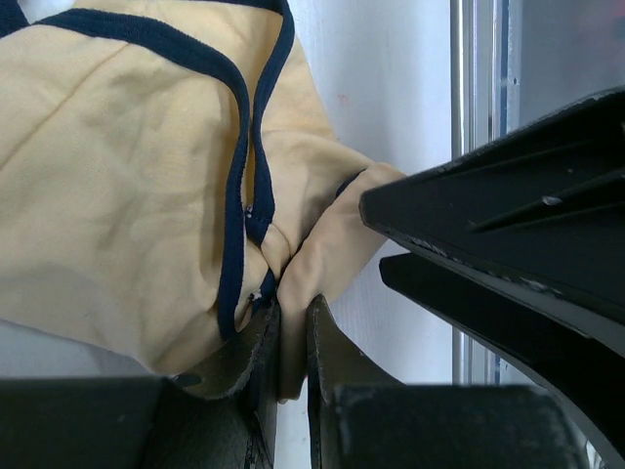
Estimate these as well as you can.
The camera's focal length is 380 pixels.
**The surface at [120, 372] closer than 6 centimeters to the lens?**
No.

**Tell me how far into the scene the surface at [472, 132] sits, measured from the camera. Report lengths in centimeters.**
Around 25.5 centimeters.

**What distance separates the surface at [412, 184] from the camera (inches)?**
Around 4.8 inches.

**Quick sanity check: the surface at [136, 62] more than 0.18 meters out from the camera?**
No.

